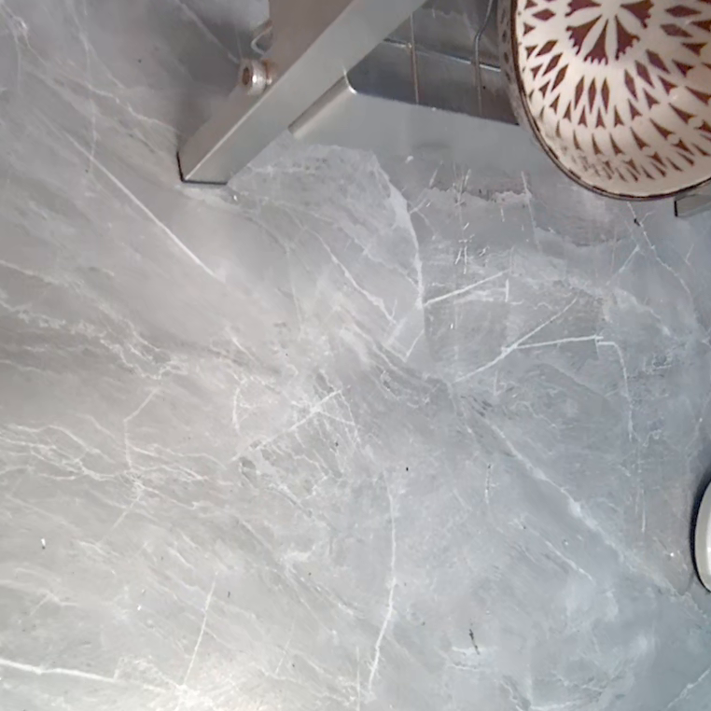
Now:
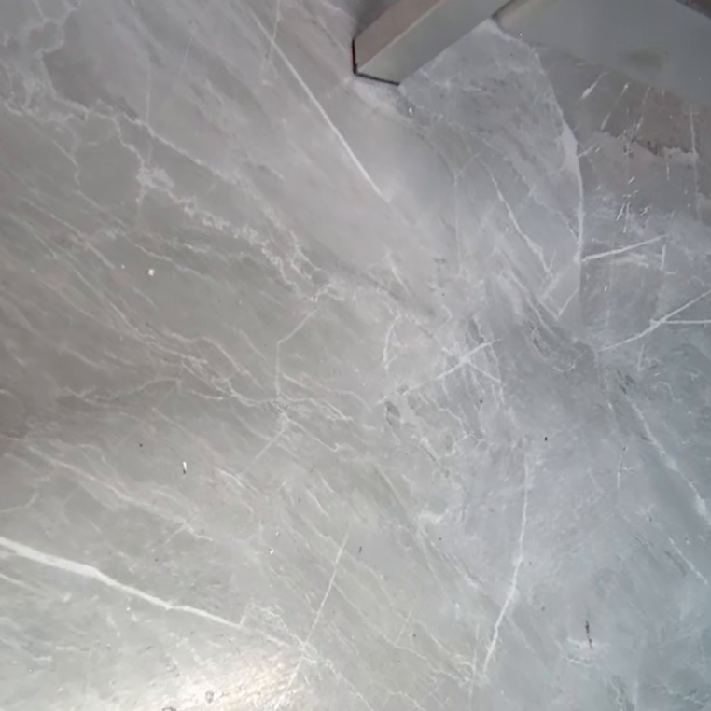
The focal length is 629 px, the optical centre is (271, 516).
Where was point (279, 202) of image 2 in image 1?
[113, 296]
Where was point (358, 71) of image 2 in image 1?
[185, 178]
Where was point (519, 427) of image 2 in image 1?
[379, 462]
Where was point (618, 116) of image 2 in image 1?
[445, 171]
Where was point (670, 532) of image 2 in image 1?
[547, 536]
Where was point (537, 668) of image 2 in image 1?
[425, 679]
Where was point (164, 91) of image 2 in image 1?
out of view
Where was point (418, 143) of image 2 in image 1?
[246, 224]
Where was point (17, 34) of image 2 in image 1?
out of view
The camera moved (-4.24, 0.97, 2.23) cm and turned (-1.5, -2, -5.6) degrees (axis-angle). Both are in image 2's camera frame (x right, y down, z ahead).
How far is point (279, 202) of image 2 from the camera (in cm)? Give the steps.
In image 1: (113, 296)
Lens distortion: small, but non-square pixels can throw off triangulation
Estimated depth ≈ 19.6 cm
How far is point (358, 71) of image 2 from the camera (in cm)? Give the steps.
In image 1: (185, 178)
Lens distortion: small, but non-square pixels can throw off triangulation
Estimated depth ≈ 20.6 cm
